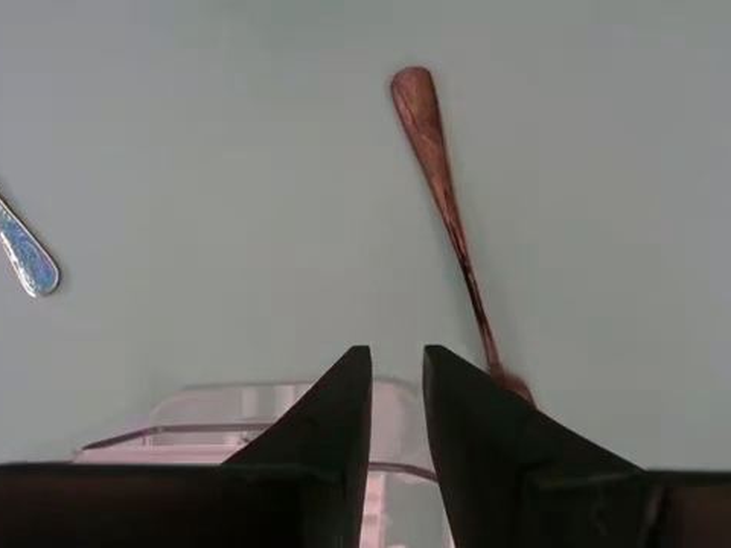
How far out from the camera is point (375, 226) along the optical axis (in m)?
0.222

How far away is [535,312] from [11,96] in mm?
266

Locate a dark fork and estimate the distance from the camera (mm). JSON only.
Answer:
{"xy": [443, 206], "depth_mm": 217}

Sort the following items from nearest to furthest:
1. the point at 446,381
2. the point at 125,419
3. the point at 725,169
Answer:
1. the point at 446,381
2. the point at 725,169
3. the point at 125,419

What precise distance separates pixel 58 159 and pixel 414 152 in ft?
0.557

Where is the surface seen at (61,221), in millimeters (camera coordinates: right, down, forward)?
(-148, -26, 233)

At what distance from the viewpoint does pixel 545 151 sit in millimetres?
213

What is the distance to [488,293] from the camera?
0.722 ft

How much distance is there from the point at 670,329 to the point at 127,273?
0.814ft

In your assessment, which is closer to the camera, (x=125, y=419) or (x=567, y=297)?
(x=567, y=297)

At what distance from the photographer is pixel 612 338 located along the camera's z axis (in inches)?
8.56

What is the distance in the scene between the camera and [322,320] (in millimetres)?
227

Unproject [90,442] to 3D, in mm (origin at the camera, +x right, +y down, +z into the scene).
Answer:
(-139, 85, 241)

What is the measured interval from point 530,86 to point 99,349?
23.4cm

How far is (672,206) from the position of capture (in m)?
0.211

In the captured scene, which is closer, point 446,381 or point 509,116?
point 446,381

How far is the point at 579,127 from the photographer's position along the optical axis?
211mm

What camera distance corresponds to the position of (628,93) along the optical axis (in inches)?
8.22
